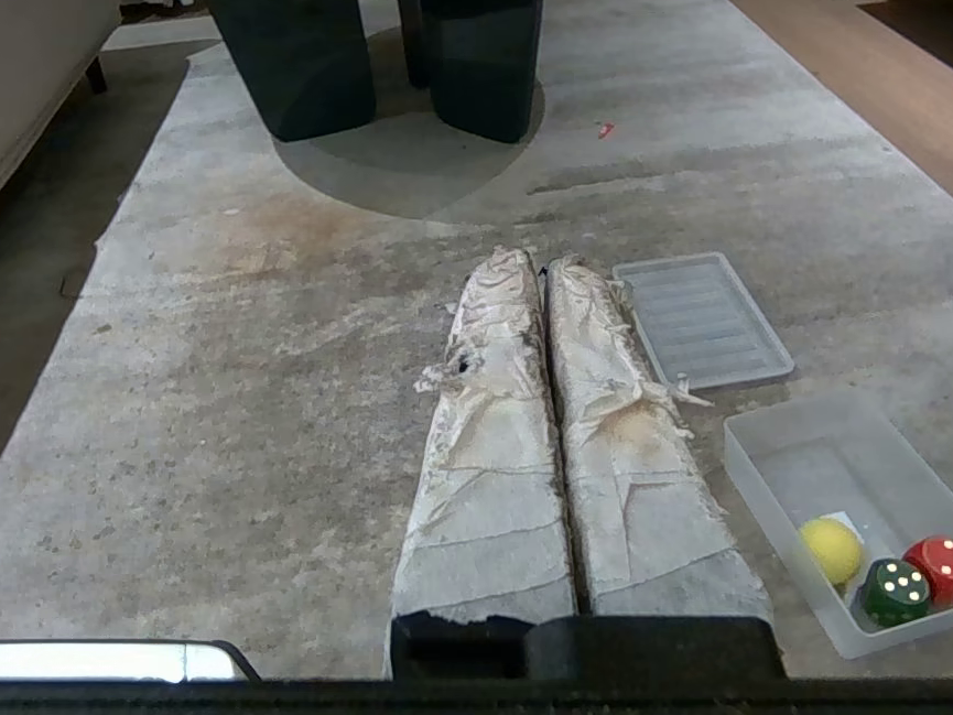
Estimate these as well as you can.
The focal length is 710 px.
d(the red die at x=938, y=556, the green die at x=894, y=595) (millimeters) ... 67
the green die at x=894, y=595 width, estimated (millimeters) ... 64
